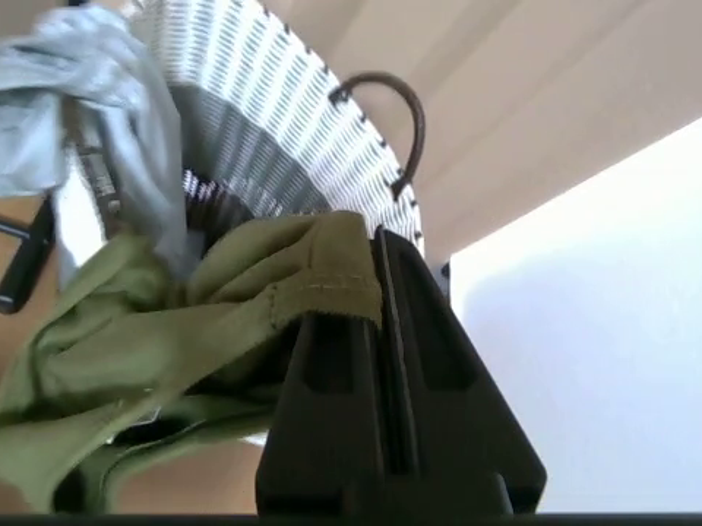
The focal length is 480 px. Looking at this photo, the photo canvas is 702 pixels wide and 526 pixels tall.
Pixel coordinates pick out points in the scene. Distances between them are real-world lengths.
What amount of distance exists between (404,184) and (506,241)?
55.0 cm

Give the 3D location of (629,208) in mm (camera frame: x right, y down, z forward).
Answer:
(472, -93, 809)

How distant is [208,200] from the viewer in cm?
80.2

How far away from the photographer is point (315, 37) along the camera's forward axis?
65.6 cm

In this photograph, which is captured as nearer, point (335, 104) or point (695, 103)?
point (335, 104)

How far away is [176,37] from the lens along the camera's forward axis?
58.6cm

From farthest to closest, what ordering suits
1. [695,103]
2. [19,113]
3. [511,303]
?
[511,303]
[695,103]
[19,113]

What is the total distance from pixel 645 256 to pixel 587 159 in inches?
7.93

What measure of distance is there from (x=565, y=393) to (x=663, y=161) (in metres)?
0.417

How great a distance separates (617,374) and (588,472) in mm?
154

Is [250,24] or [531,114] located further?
[531,114]

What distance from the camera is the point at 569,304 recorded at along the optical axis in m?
0.840

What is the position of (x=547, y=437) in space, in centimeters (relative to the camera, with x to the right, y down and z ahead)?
(32.6, 29.0, 78.9)

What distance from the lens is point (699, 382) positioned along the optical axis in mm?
646

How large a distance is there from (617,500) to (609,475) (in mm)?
33

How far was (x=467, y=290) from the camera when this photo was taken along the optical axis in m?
1.068

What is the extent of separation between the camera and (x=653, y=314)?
2.363 feet

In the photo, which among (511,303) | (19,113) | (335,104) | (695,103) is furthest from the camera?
(511,303)

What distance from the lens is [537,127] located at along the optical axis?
31.33 inches

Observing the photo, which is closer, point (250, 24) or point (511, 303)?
point (250, 24)

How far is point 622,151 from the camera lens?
831mm

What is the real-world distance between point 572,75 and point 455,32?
19.5 cm

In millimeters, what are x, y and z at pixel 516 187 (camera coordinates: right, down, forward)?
(322, -146, 924)
